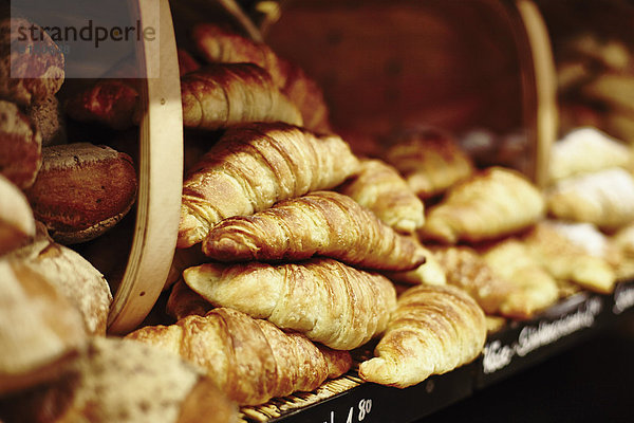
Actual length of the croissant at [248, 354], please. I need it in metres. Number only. 0.135
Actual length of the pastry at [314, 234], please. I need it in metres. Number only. 0.150
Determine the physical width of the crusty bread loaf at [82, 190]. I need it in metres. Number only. 0.071
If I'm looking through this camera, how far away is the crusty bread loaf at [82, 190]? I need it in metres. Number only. 0.543
